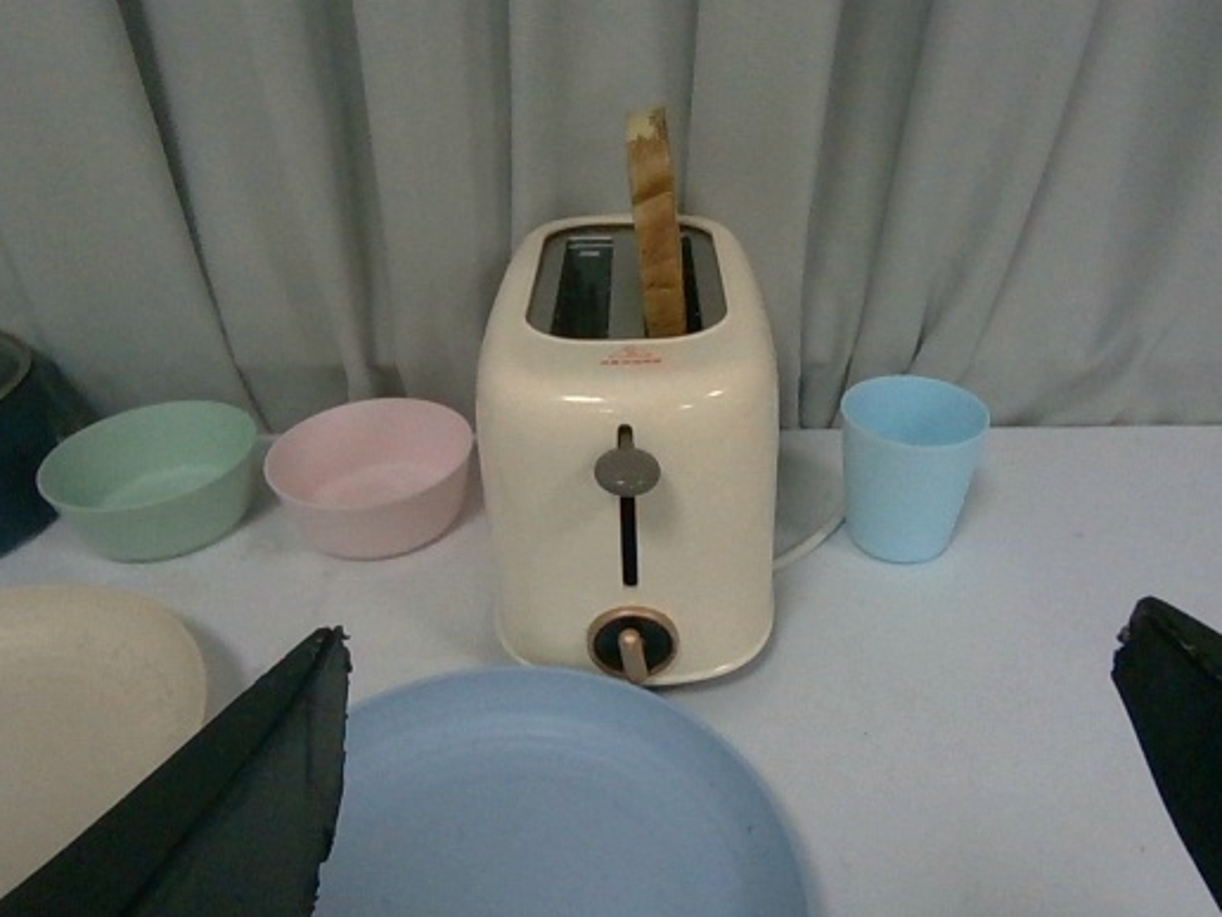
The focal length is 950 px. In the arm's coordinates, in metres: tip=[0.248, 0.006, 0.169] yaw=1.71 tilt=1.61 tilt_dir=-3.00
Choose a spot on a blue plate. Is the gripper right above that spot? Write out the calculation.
Blue plate: at (548, 823)
Going straight down, the gripper lands: below the picture
Error right in the picture: about -0.044 m
Error up in the picture: about 0.176 m
Picture right, in the arm's axes = (cos(yaw), sin(yaw)) = (cos(1.71), sin(1.71)) = (-0.139, 0.990)
Picture up, in the arm's axes = (-sin(yaw), cos(yaw)) = (-0.990, -0.139)
Move = error right * picture right + error up * picture up = -0.044 * (-0.139, 0.990) + 0.176 * (-0.990, -0.139) = (-0.168, -0.068) m
Target = tip + move = (0.248, 0.006) + (-0.168, -0.068) = (0.080, -0.062) m
Length of the move = sqrt((-0.168)^2 + (-0.068)^2) = 0.181 m
Lined up (within 0.02 m)? 0.181 >= 0.02, so no
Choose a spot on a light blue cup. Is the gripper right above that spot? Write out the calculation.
Light blue cup: at (920, 494)
Going straight down, the gripper lands: below the picture
Error right in the picture: about 0.138 m
Error up in the picture: about 0.329 m
Picture right, in the arm's axes = (cos(yaw), sin(yaw)) = (cos(1.71), sin(1.71)) = (-0.139, 0.990)
Picture up, in the arm's axes = (-sin(yaw), cos(yaw)) = (-0.990, -0.139)
Move = error right * picture right + error up * picture up = 0.138 * (-0.139, 0.990) + 0.329 * (-0.990, -0.139) = (-0.345, 0.091) m
Target = tip + move = (0.248, 0.006) + (-0.345, 0.091) = (-0.097, 0.097) m
Length of the move = sqrt((-0.345)^2 + 0.091^2) = 0.357 m
Lined up (within 0.02 m)? 0.357 >= 0.02, so no
